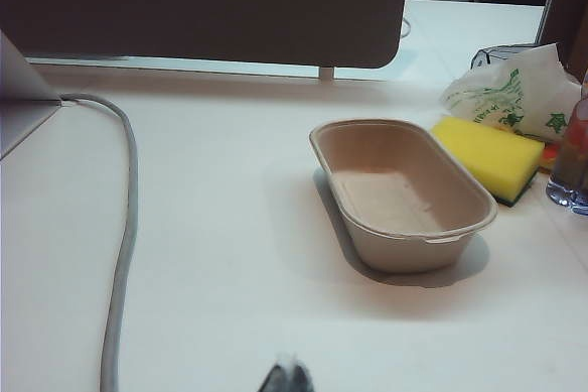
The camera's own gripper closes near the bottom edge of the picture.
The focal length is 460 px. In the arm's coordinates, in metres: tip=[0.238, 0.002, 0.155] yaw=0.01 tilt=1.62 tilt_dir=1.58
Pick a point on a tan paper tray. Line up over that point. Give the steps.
Tan paper tray: pixel (397, 192)
Spot straight below the gripper: below the picture
Error right in the picture: about 0.065 m
Error up in the picture: about 0.307 m
Picture right, in the arm's axes = (cos(yaw), sin(yaw)) = (cos(0.01), sin(0.01)) = (1.000, 0.010)
Picture up, in the arm's axes = (-sin(yaw), cos(yaw)) = (-0.010, 1.000)
Move = error right * picture right + error up * picture up = 0.065 * (1.000, 0.010) + 0.307 * (-0.010, 1.000) = (0.062, 0.308) m
New position = tip + move = (0.238, 0.002) + (0.062, 0.308) = (0.300, 0.310) m
Length of the move = sqrt(0.062^2 + 0.308^2) = 0.314 m
Lined up already (within 0.02 m)? 0.314 >= 0.02, so no
